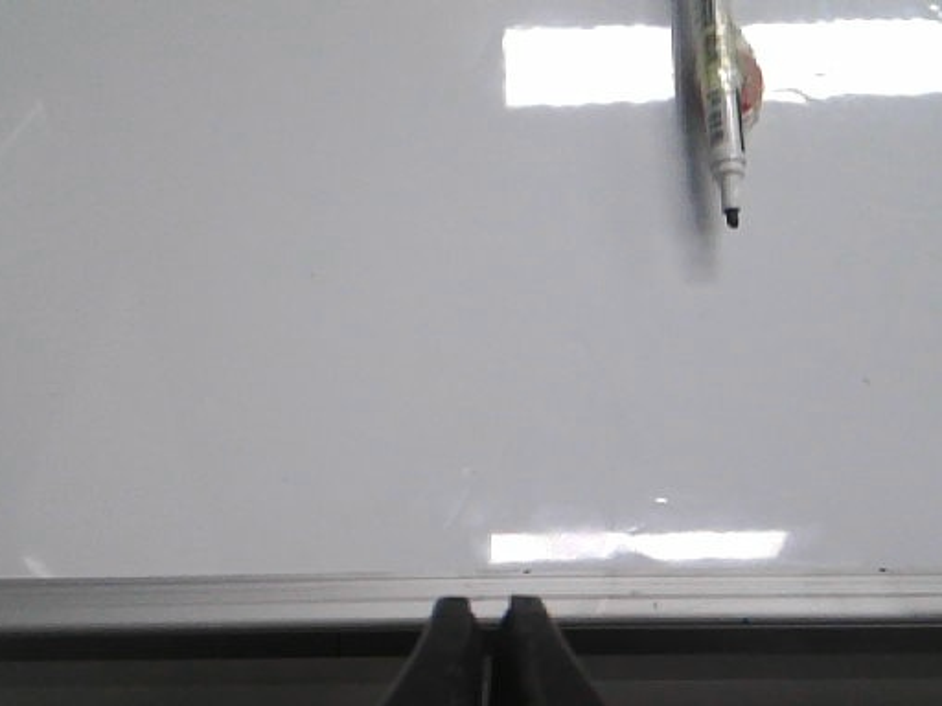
As the gripper's camera sees it, which way, up or down, to aim at the marker near 718,72?
up
Is the gripper to the left of the marker near 718,72 in the image?
Yes.
Find the depth of the marker near 718,72. I need it in millimetres.
370
